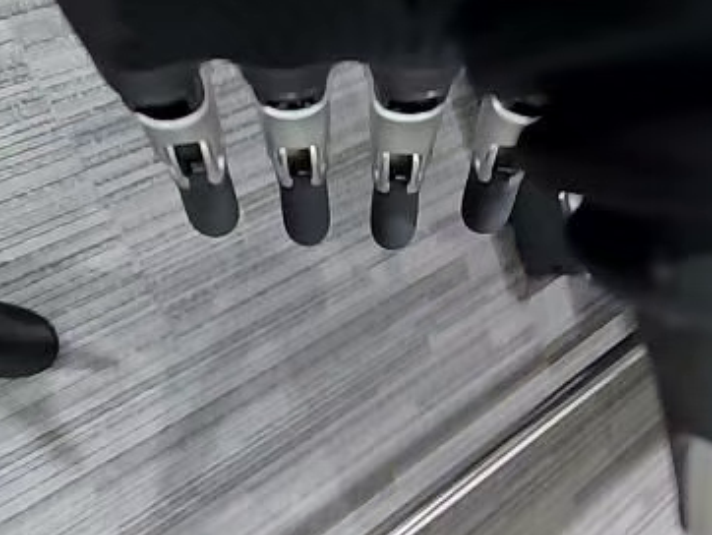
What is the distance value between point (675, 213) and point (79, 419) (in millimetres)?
631

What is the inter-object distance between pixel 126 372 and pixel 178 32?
22.71 inches

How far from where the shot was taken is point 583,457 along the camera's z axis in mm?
911

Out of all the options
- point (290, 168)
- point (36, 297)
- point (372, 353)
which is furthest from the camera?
point (372, 353)

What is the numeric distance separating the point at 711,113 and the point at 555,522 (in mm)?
967

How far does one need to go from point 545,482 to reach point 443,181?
0.465 meters

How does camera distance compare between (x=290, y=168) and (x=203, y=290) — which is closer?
(x=290, y=168)

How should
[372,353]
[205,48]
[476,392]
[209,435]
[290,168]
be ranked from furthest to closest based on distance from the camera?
[476,392], [372,353], [209,435], [290,168], [205,48]

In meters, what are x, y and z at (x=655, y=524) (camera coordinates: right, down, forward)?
(0.526, 0.446, 1.003)

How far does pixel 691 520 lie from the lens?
56mm

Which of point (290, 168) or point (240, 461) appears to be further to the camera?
point (240, 461)

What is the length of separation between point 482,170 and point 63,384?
54.8 centimetres

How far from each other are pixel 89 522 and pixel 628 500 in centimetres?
82.3

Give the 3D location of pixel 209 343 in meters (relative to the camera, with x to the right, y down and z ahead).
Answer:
(-0.152, 0.079, 0.645)

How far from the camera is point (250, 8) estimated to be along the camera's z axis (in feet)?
0.240

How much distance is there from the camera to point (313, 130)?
0.563 feet

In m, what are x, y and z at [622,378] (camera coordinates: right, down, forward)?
(0.427, 0.176, 0.955)

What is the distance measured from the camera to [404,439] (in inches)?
29.92

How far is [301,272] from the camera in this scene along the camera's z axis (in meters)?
0.696

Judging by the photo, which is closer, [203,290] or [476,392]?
[203,290]

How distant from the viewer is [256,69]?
96 mm

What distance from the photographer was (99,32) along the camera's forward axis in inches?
3.27

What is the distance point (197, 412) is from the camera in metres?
0.634
